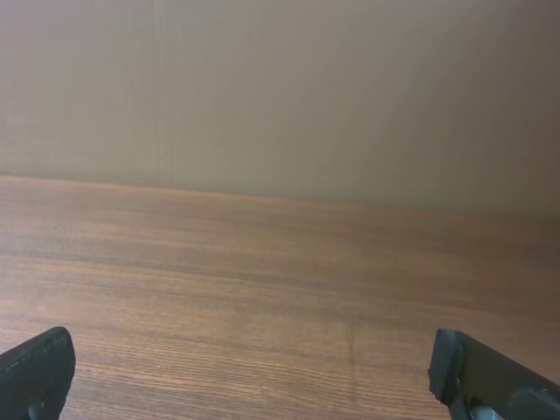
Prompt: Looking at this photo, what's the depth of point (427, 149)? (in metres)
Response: In camera coordinates, point (427, 149) has a depth of 0.612 m.

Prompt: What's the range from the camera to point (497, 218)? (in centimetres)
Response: The distance from the camera to point (497, 218) is 63.1 cm.

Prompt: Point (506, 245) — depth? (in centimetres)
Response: The depth of point (506, 245) is 55.1 cm.

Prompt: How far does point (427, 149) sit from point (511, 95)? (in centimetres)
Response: From point (511, 95) to point (427, 149) it is 13.6 cm.

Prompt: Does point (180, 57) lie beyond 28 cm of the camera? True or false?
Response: true

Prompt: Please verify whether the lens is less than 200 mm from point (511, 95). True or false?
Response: false

